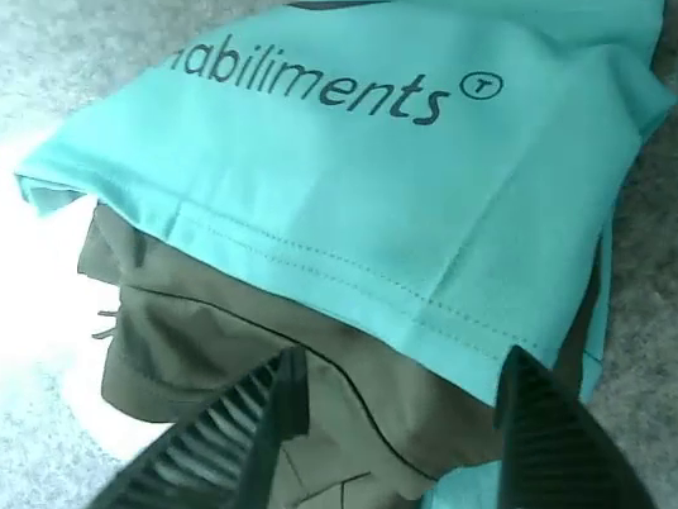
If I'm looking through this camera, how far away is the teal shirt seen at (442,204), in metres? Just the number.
0.141
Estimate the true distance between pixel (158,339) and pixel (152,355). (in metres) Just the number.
0.005
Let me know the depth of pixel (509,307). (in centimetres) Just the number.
13.0
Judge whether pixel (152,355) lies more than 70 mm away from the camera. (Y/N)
Y.
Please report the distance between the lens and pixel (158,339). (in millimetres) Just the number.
179
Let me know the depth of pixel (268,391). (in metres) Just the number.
0.113
